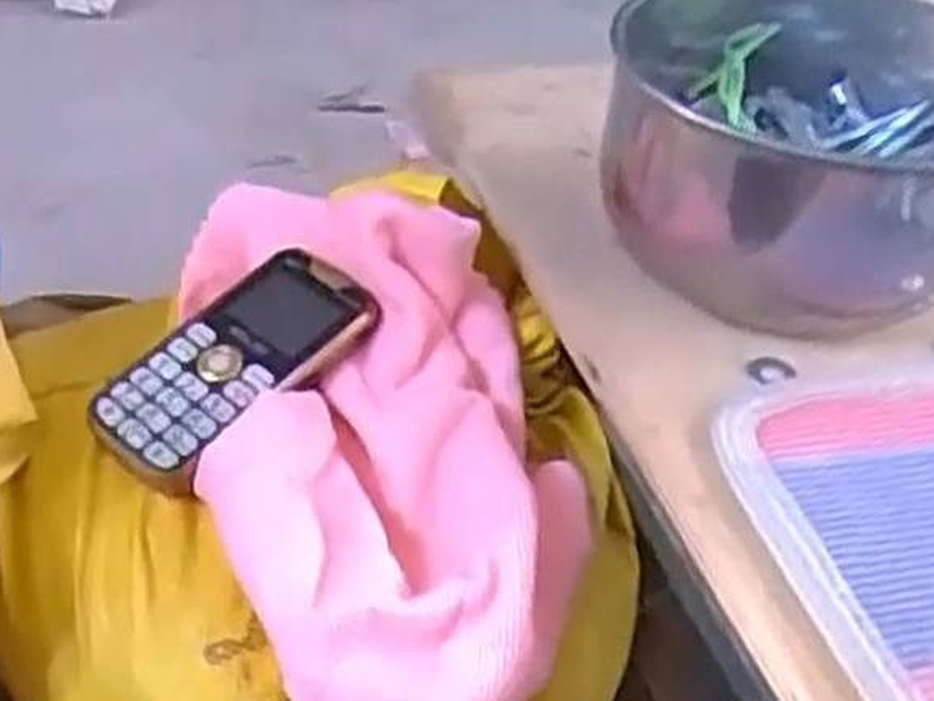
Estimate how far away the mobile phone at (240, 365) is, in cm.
52.2
